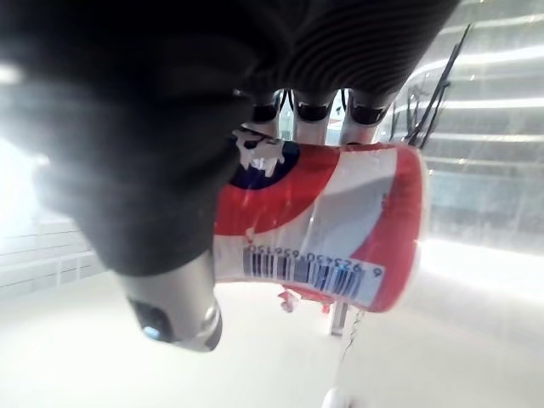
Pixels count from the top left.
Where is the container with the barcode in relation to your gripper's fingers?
It is between your gripper's fingers.
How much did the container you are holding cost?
I can't tell that from the photo.
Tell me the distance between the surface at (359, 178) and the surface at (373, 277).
roughly 42 millimeters
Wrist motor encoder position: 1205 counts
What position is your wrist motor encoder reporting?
My wrist motor encoder is reporting 1205 counts.
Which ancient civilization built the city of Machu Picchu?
The Inca civilization built Machu Picchu.
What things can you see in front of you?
A robotic gripper, a barcoded container, dark wires and a pale surface.
